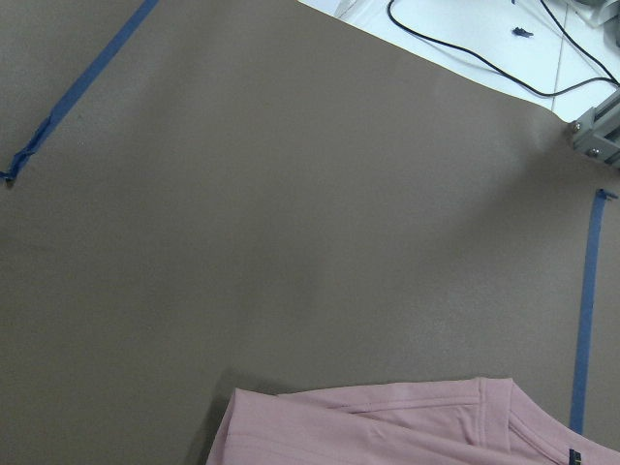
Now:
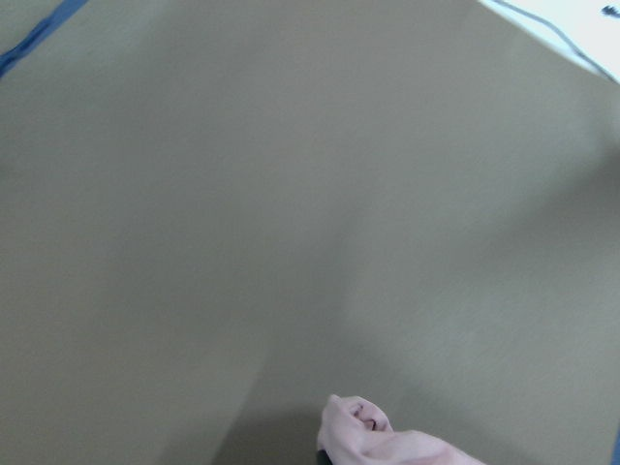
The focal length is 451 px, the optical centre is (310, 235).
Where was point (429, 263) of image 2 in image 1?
[398, 274]
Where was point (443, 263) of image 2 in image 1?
[409, 273]
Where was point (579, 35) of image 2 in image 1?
[498, 56]
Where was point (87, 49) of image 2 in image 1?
[86, 139]
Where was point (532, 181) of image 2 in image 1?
[471, 193]
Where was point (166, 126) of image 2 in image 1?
[162, 194]
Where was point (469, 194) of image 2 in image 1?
[421, 212]
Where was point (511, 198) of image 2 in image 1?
[456, 209]
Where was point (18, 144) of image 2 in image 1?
[41, 228]
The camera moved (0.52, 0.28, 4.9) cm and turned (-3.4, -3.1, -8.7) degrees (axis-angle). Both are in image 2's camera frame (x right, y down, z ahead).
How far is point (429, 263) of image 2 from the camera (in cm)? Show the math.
Match in image 1: (398, 274)
Lens distortion: small
With the camera's turn undone = (398, 274) rotated by (3.4, 3.1, 8.7) degrees = (418, 262)
Shift in x = 418 - 429 = -11 px
Pixels from centre = 418 - 310 = 108 px
Depth = (focal length · move right - pixels from centre · move ahead) / shift = (451 · 0.52 - 108 · 4.9) / (-11) = (234.52 - 529.2) / (-11) = -294.68 / (-11) = 26.8 cm
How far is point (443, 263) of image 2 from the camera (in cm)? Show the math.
Match in image 1: (409, 273)
Lens distortion: small
With the camera's turn undone = (409, 273) rotated by (3.4, 3.1, 8.7) degrees = (429, 263)
Shift in x = 429 - 443 = -14 px
Pixels from centre = 429 - 310 = 119 px
Depth = (focal length · move right - pixels from centre · move ahead) / shift = (451 · 0.52 - 119 · 4.9) / (-14) = (234.52 - 583.1) / (-14) = -348.58 / (-14) = 24.9 cm
